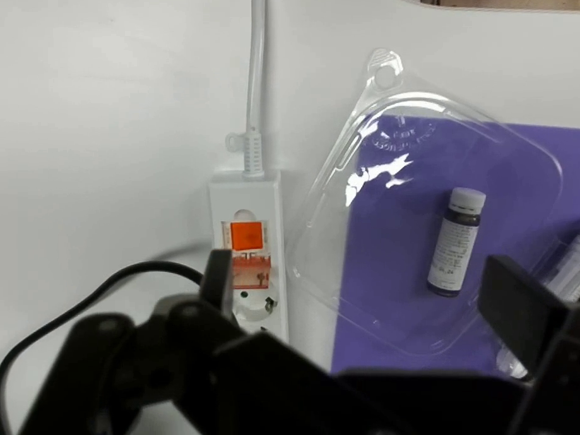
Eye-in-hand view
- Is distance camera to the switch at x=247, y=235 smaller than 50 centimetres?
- Yes
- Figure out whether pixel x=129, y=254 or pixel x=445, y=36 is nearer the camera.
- Pixel x=445, y=36
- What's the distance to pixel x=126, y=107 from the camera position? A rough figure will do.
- Approx. 33 centimetres
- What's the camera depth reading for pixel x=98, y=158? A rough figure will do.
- Approx. 34 centimetres
